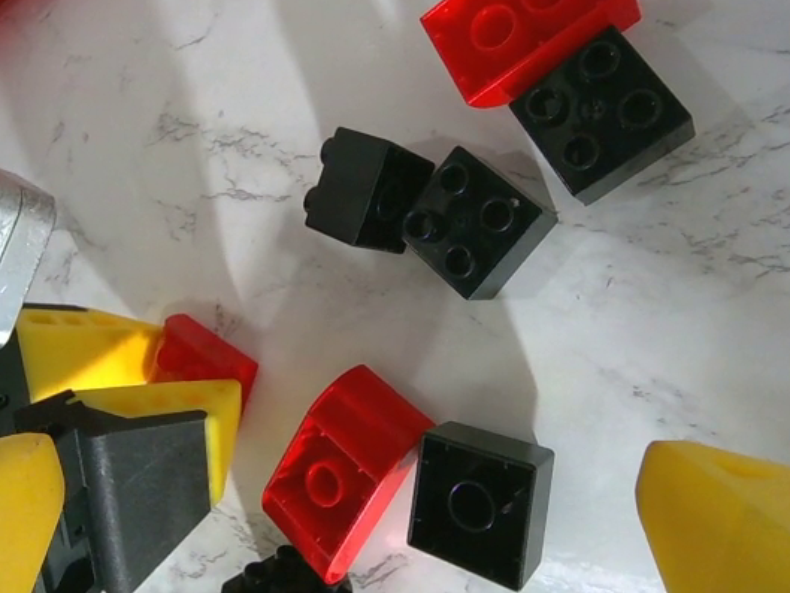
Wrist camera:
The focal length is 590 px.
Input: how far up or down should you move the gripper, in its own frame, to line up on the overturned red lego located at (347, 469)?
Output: Down 2.5 in
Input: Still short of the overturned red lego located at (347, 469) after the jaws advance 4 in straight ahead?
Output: No
